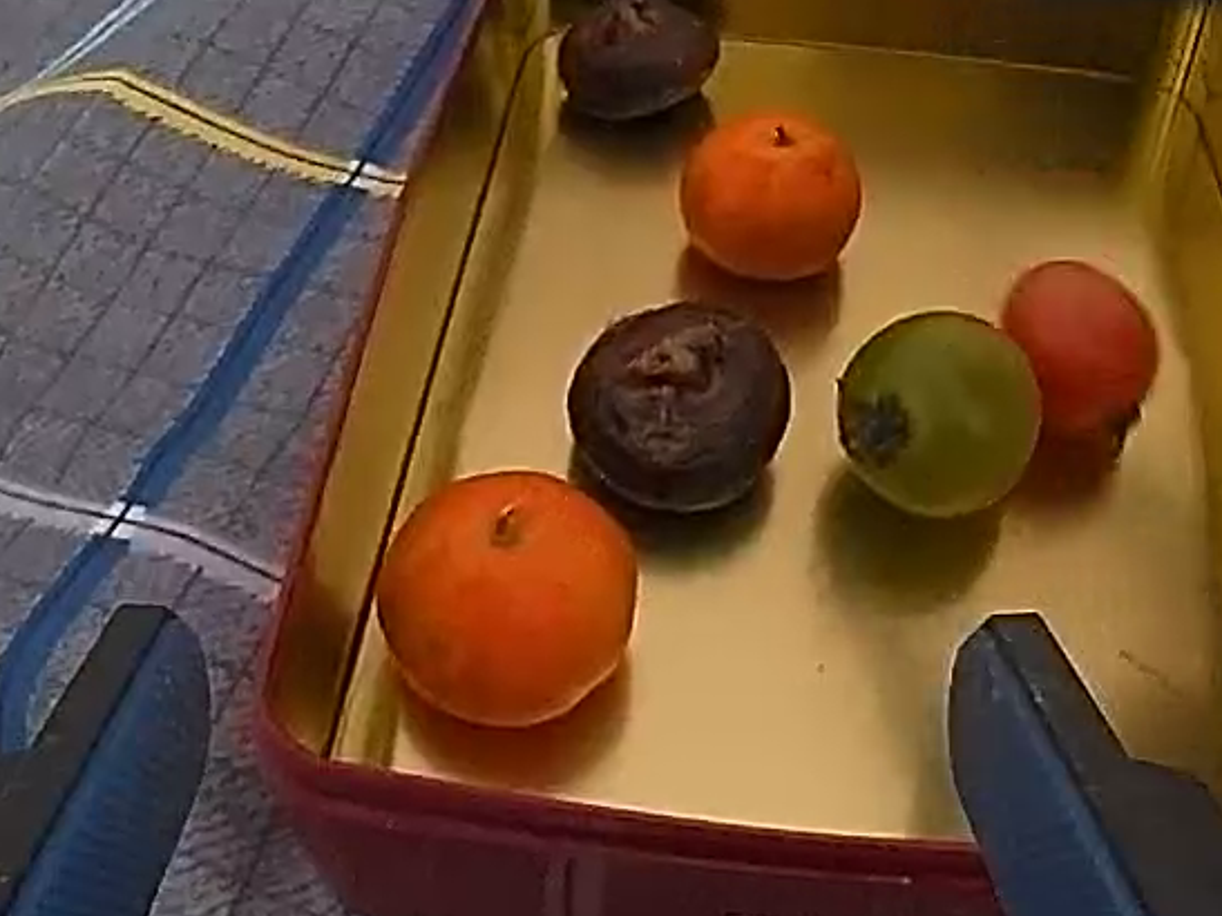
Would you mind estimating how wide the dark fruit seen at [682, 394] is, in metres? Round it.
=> 0.04 m
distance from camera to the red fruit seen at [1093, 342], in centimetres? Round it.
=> 24 cm
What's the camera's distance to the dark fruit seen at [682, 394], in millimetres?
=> 236 mm
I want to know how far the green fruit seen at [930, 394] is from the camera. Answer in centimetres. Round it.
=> 23 cm
